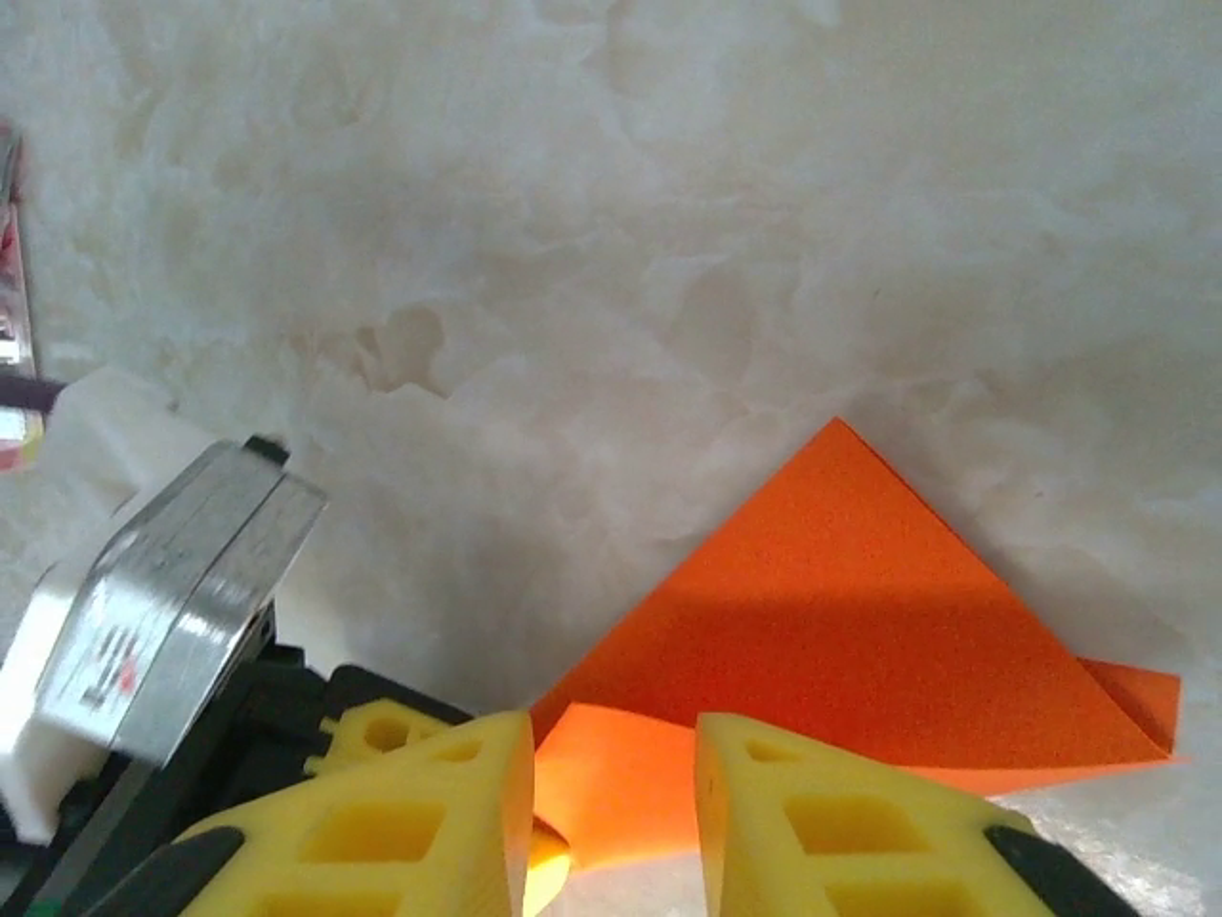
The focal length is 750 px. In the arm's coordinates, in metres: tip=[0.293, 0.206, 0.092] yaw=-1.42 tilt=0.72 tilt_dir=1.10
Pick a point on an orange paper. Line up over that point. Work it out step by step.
Orange paper: pixel (833, 616)
Spot straight below the gripper: (823, 622)
Gap right in the picture: about 0.001 m
Gap up in the picture: about 0.002 m
Picture right, in the arm's axes = (cos(yaw), sin(yaw)) = (cos(-1.42), sin(-1.42)) = (0.150, -0.989)
Picture up, in the arm's axes = (-sin(yaw), cos(yaw)) = (0.989, 0.150)
Move = gap right * picture right + gap up * picture up = 0.001 * (0.150, -0.989) + 0.002 * (0.989, 0.150) = (0.002, -0.001) m
New position = tip + move = (0.293, 0.206) + (0.002, -0.001) = (0.295, 0.205) m
Distance to move = sqrt(0.002^2 + (-0.001)^2) = 0.002 m
Lined up to begin with (within 0.02 m)? 0.002 < 0.02, so yes
